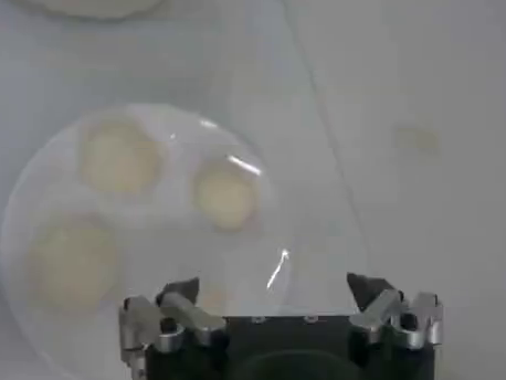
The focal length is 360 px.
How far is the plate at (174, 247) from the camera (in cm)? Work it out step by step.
Physical size ≈ 31.0 cm
Edges: (11, 309), (264, 169)
Size in pixels = √((264 - 11)² + (309 - 169)²) = 289 px
Distance from the camera = focal length · physical size / size in pixels = 360 · 31.0 / 289 = 38.6 cm
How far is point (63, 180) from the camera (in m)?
0.36
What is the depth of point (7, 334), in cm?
31.5
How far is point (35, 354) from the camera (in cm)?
32.1
